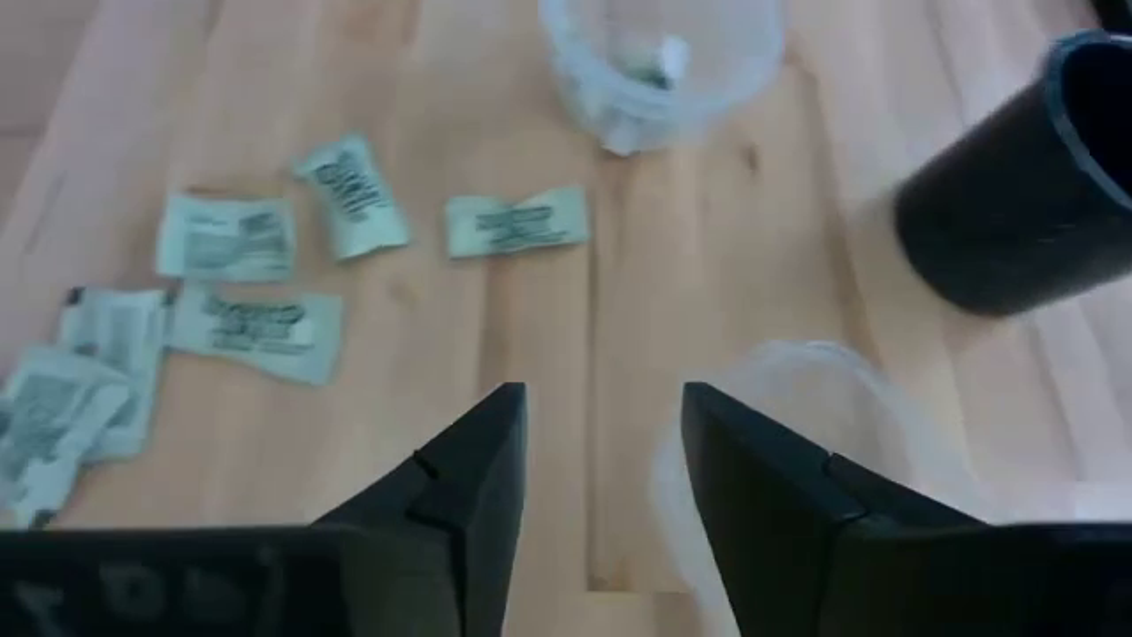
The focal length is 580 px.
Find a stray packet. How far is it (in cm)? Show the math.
Pixel: (367, 223)
Opposite edges: (325, 214), (387, 184)
Apparent span = √((387 - 325)² + (214 - 184)²) = 69 px
Actual span ≈ 2.8 cm
Depth = focal length · actual span / apparent span = 580 · 2.8 / 69 = 23.5 cm
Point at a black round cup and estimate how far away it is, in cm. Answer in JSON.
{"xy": [1016, 204], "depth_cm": 23.0}
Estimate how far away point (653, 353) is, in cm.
24.0
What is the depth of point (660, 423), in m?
0.23
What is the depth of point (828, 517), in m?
0.06
